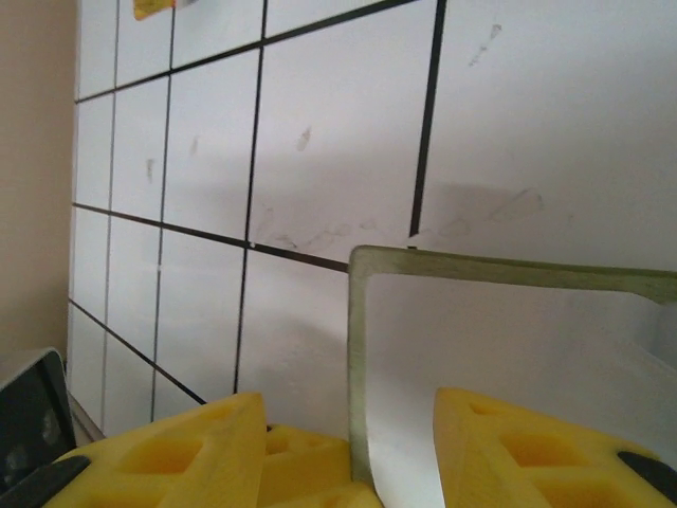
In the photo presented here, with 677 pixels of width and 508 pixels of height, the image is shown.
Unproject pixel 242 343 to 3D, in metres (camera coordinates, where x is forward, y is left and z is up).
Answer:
(0.221, 0.050, -0.045)

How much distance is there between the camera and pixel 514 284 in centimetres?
12.4

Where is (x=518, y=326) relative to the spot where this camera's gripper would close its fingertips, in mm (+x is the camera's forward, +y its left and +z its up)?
(29, -51, 14)

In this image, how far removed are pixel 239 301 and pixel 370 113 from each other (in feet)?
0.39

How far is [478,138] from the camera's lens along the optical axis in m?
0.13

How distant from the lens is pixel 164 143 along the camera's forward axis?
0.28m

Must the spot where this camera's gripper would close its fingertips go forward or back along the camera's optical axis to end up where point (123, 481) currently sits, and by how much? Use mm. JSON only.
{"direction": "back", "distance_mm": 34}

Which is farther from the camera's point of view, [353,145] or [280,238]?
[280,238]

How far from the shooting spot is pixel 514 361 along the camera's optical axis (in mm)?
123

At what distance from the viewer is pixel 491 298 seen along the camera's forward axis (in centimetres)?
12.8

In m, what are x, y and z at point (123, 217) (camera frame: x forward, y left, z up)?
(0.332, 0.172, 0.033)

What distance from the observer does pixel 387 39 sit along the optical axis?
0.504 feet

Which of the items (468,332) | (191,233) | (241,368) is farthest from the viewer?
(191,233)

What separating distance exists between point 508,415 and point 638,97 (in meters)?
0.09

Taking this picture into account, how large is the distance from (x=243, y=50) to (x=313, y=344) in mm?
154

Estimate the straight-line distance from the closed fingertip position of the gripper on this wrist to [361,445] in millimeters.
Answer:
75

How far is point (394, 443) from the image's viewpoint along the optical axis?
15.4 centimetres

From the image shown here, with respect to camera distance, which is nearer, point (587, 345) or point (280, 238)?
point (587, 345)

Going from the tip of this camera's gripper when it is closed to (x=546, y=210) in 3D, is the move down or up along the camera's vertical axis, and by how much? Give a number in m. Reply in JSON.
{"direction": "up", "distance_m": 0.048}

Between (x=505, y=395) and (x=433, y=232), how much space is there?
56 millimetres

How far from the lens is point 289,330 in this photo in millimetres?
194

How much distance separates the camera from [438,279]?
14.1 cm

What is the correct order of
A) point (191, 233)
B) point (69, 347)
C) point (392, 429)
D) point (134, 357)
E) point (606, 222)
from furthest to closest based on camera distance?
1. point (69, 347)
2. point (134, 357)
3. point (191, 233)
4. point (392, 429)
5. point (606, 222)

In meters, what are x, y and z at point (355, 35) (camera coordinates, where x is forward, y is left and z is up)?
(0.164, -0.007, 0.088)

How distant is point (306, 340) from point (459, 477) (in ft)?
0.39

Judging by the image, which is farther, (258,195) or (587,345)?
(258,195)

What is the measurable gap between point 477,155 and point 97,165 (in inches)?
13.99
